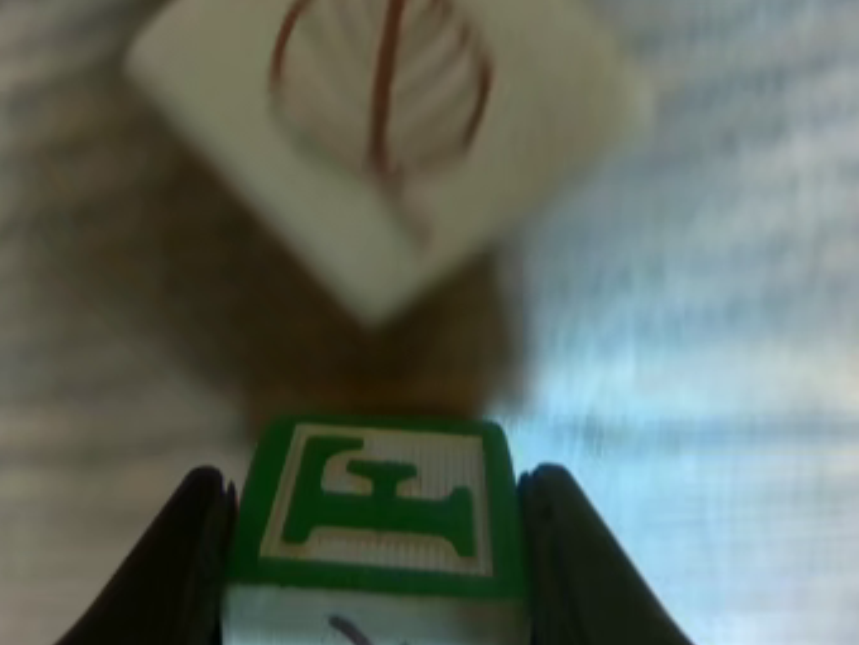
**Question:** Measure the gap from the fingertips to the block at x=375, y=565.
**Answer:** 1.9 cm

